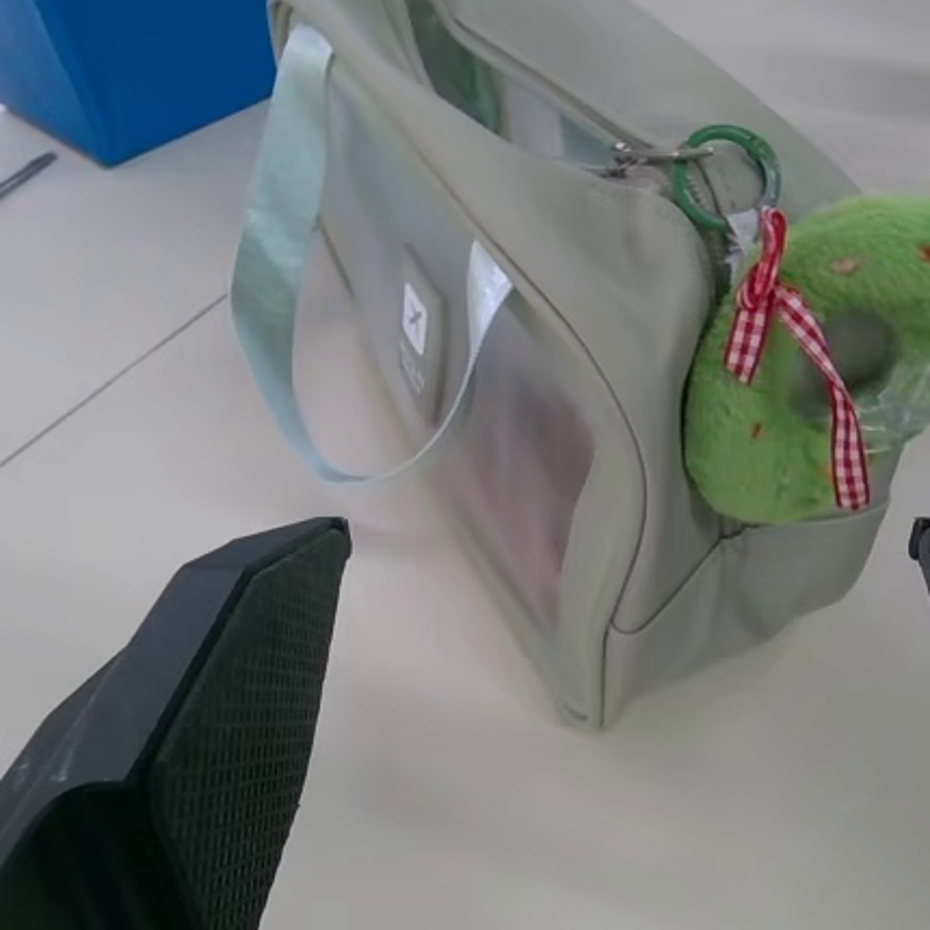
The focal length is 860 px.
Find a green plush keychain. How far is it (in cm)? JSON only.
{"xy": [872, 312], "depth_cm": 16.2}
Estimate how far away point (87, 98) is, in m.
0.460
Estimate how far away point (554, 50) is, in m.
0.228
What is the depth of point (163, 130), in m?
0.501
